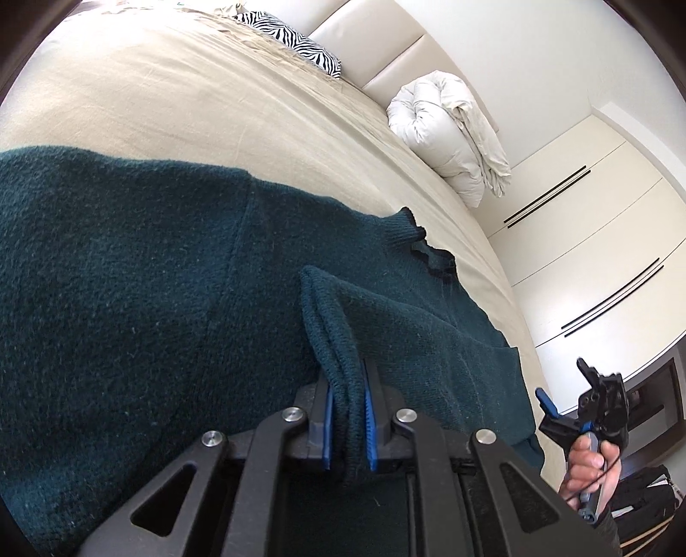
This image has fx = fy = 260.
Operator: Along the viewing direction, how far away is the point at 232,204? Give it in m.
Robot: 0.109 metres.
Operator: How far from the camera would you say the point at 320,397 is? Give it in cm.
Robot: 8.9 centimetres.
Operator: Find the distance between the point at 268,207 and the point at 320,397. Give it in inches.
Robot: 3.8 inches.
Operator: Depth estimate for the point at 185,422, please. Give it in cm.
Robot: 6.3 centimetres.
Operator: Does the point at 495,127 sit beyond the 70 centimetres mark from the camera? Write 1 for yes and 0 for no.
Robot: 1
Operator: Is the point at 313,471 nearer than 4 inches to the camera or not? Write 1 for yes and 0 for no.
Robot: 1
